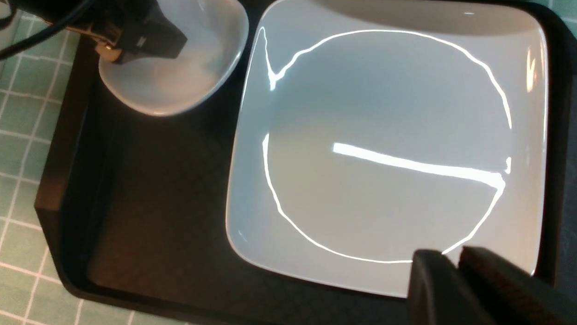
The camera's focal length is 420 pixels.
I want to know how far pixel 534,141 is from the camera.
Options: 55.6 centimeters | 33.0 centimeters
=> 33.0 centimeters
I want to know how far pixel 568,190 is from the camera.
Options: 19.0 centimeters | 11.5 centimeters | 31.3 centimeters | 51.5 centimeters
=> 31.3 centimeters
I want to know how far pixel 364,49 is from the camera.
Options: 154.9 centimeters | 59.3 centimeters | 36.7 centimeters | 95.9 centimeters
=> 36.7 centimeters
